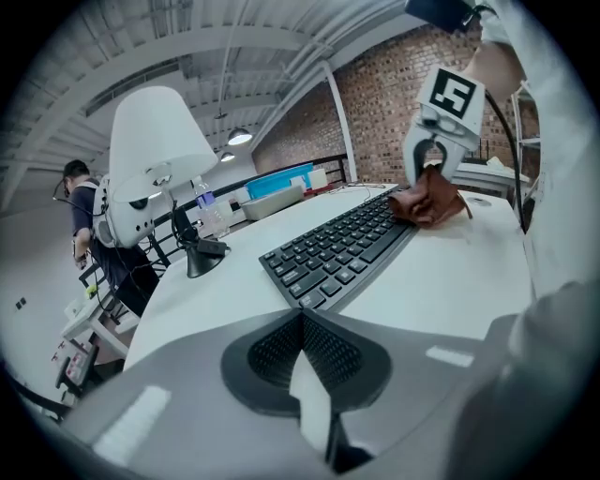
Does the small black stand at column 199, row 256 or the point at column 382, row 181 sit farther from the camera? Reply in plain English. the point at column 382, row 181
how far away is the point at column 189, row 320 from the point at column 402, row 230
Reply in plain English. 31.5 cm or so.
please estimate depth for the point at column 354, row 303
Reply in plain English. Close to 12.0 cm.
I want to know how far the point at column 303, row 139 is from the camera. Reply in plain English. About 281.8 cm from the camera.
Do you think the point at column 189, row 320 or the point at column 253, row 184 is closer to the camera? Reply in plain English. The point at column 189, row 320, it seems.
